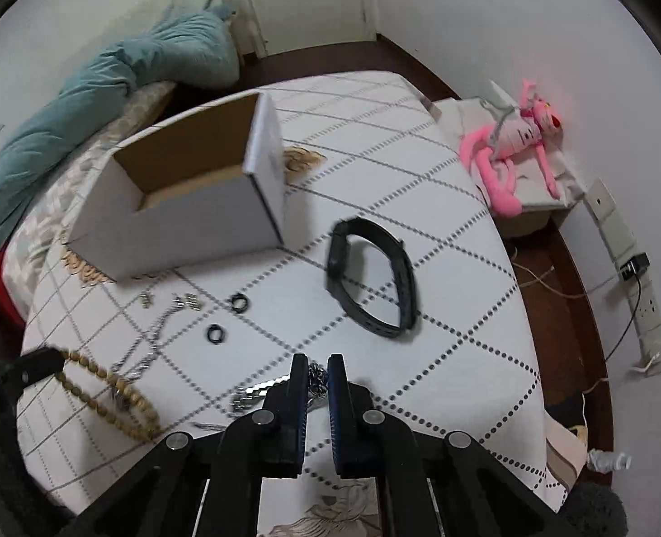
How much larger is the depth of point (317,514) than that of point (408,445)? Use cm. No need to be exact. Don't use digits. five centimetres
What's the range from the camera to point (541,169)? Use cm. No need to be exact. Don't use digits. fifty-two centimetres
I'm checking: point (91,228) further than 8.9 centimetres from the camera? Answer yes or no. yes
